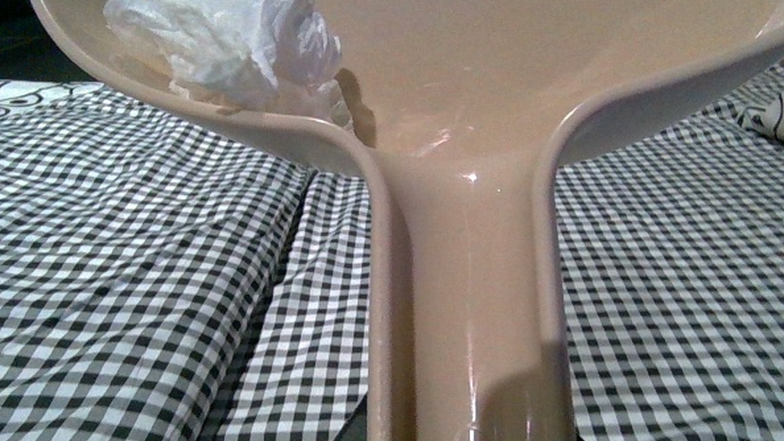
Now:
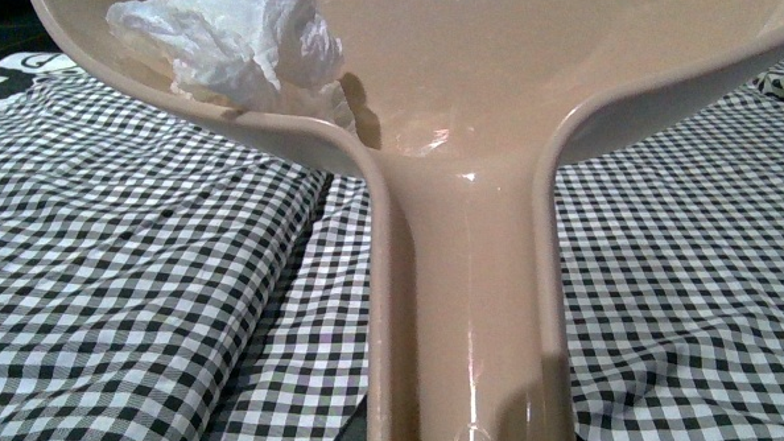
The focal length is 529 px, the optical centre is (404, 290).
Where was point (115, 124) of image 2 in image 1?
[54, 174]
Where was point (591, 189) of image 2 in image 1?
[574, 241]
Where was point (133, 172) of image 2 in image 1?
[69, 236]
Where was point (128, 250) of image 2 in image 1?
[52, 341]
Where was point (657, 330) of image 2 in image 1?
[653, 422]
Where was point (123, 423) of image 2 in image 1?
out of view
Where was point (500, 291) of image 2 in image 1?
moved
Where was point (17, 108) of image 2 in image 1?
out of view
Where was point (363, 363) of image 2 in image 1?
out of view
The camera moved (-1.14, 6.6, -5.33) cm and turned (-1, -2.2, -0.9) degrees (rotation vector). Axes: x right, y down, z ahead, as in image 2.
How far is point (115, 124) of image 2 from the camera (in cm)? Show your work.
Same point in image 1: (54, 174)
Lens distortion: small
Without the rotation = (54, 174) rotated by (1, 2.2, 0.9) degrees = (83, 162)
Disparity in y = 162 - 124 = 38 px
Pixels from centre = 162 - 290 = -128 px
Depth = (focal length * move down - pixels from centre * move ahead) / disparity = (529 * 6.6 - (-128) * (-5.33)) / 38 = (3491.4 - 682.24) / 38 = 2809.16 / 38 = 73.9 cm
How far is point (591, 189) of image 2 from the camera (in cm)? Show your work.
Same point in image 1: (574, 241)
Lens distortion: small
Without the rotation = (574, 241) rotated by (1, 2.2, 0.9) degrees = (598, 234)
Disparity in y = 234 - 189 = 45 px
Pixels from centre = 234 - 290 = -56 px
Depth = (focal length * move down - pixels from centre * move ahead) / disparity = (529 * 6.6 - (-56) * (-5.33)) / 45 = (3491.4 - 298.48) / 45 = 3192.92 / 45 = 71.0 cm
